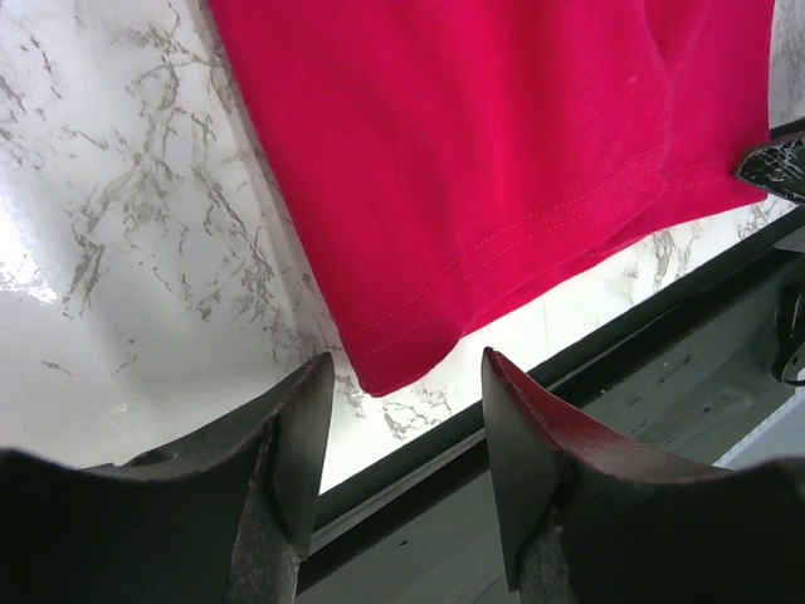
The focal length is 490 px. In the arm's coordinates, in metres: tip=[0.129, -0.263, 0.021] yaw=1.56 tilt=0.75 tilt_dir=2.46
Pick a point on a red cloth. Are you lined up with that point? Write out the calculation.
Red cloth: pixel (468, 150)
Going straight down, the gripper lands at: (403, 365)
Offset right in the image ≈ 0.025 m
Offset up in the image ≈ 0.062 m
Image right, in the arm's axes = (cos(yaw), sin(yaw)) = (cos(1.56), sin(1.56)) = (0.011, 1.000)
Image up, in the arm's axes = (-sin(yaw), cos(yaw)) = (-1.000, 0.011)
Move = offset right * image right + offset up * image up = 0.025 * (0.011, 1.000) + 0.062 * (-1.000, 0.011) = (-0.062, 0.026) m
Target = tip + move = (0.129, -0.263) + (-0.062, 0.026) = (0.067, -0.237) m
Length of the move = sqrt((-0.062)^2 + 0.026^2) = 0.067 m
Lined up (within 0.02 m)? 0.067 >= 0.02, so no
